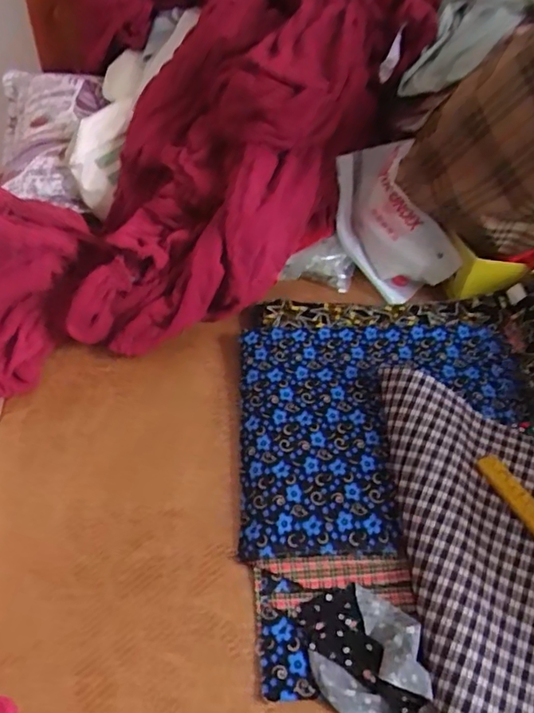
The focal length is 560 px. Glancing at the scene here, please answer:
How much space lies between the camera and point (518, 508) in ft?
1.828

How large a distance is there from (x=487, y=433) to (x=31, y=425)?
539 millimetres

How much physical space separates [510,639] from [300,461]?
25.2 cm

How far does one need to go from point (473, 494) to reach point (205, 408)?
31.7 centimetres

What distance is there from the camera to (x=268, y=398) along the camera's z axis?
0.661 meters

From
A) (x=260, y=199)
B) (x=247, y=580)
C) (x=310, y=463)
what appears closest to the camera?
(x=247, y=580)

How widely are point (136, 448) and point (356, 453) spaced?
0.838 feet

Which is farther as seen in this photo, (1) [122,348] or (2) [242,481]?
(1) [122,348]

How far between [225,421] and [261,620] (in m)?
0.227

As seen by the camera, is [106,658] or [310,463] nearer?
[106,658]

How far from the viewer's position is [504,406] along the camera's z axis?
65.1 centimetres

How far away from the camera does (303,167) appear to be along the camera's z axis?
26.36 inches

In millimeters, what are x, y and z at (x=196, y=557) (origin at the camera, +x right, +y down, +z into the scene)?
(-72, 204, 564)

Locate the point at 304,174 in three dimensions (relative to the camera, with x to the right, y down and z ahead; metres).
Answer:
(0.044, -0.218, 0.664)

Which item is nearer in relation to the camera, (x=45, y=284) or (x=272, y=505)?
(x=272, y=505)

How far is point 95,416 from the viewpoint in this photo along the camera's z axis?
27.30 inches

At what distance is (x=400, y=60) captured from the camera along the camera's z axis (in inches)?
29.13

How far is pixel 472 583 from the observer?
0.507m

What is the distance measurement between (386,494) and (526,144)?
0.393 metres

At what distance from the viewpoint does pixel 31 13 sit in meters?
0.974

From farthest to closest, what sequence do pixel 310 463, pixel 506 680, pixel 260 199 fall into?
1. pixel 260 199
2. pixel 310 463
3. pixel 506 680

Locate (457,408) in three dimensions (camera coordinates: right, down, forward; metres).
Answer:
(0.211, 0.058, 0.613)

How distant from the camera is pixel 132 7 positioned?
85.9 cm
